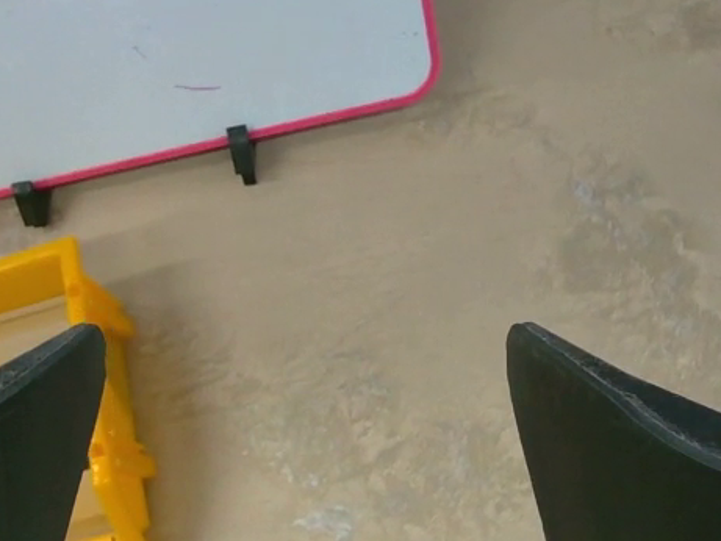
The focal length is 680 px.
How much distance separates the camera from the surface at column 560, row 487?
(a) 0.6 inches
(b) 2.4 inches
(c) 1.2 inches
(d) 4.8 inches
d
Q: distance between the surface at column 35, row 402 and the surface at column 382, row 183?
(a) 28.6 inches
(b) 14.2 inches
b
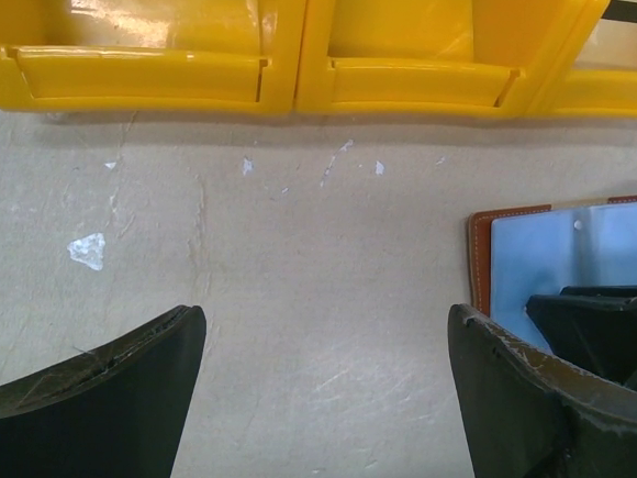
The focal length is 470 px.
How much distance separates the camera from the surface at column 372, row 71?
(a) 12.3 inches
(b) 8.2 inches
b
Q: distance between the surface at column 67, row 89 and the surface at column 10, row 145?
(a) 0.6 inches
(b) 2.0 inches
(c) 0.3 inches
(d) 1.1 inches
b
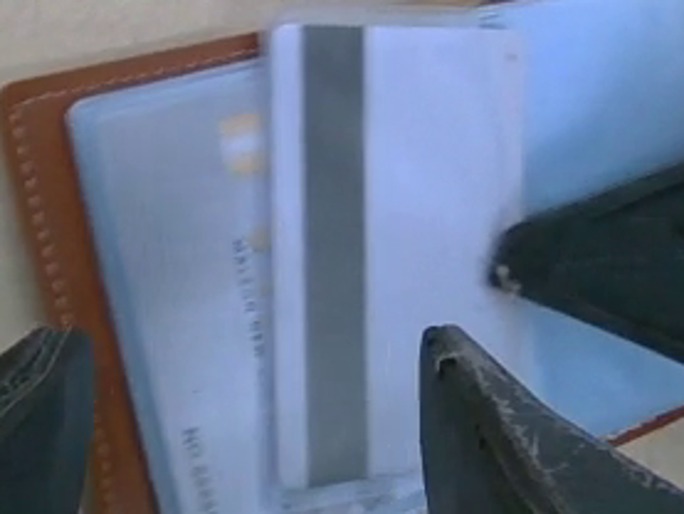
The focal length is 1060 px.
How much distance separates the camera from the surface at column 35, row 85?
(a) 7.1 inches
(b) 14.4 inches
a
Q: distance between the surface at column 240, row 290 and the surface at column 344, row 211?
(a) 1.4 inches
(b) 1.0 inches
b
